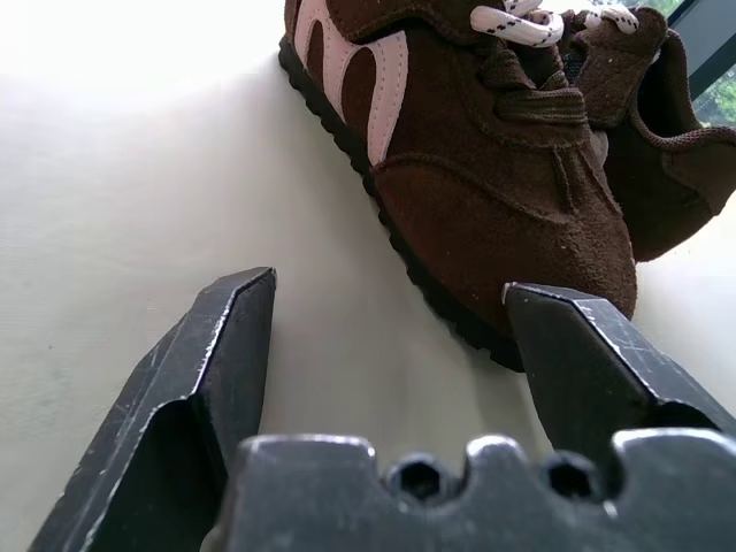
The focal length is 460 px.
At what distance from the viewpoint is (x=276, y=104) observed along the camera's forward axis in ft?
0.533

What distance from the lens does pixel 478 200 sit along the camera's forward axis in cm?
11.8

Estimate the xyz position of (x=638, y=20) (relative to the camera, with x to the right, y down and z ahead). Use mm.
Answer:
(86, -79, 138)

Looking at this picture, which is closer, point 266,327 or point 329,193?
point 266,327

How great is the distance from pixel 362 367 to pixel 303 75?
4.26 inches

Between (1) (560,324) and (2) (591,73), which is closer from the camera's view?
(1) (560,324)

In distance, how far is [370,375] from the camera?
0.113 meters

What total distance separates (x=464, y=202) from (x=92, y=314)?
0.304 ft

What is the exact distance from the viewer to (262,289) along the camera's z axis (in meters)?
0.092

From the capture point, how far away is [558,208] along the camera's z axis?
0.116 metres

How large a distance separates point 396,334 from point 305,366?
28 mm

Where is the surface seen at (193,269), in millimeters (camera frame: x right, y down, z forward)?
(-42, -1, 114)

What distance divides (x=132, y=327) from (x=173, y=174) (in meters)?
0.050

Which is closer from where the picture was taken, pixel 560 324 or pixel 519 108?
pixel 560 324

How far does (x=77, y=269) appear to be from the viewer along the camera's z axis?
102mm

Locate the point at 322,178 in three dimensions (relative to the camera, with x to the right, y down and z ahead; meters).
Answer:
(-0.013, -0.032, 0.149)

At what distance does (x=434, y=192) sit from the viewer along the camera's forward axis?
0.122 meters

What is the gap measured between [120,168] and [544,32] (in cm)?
11.6

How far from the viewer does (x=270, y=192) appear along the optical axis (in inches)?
5.41

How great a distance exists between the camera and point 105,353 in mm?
94

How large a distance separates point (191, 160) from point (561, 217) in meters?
0.105
